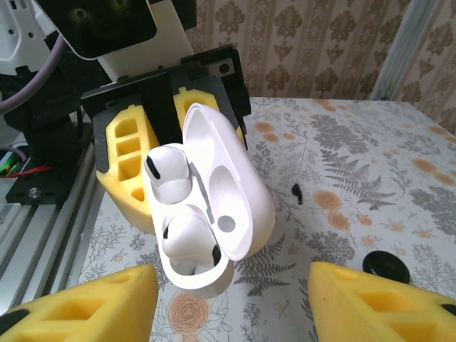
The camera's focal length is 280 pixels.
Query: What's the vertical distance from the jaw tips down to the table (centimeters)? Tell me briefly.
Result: The tips are 19.5 cm up.
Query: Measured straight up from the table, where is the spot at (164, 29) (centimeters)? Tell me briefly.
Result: Its height is 24.5 cm.
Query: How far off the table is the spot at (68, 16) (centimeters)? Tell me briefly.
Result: It's 25.3 cm up.
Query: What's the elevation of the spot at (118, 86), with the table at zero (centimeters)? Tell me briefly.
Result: It's 21.7 cm up.
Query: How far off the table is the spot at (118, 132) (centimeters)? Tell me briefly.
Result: Its height is 20.7 cm.
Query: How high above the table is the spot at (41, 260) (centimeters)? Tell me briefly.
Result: It's 0.0 cm up.
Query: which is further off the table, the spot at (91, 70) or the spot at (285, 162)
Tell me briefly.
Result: The spot at (91, 70) is higher.
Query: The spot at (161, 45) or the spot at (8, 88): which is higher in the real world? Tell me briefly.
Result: It's the spot at (161, 45).
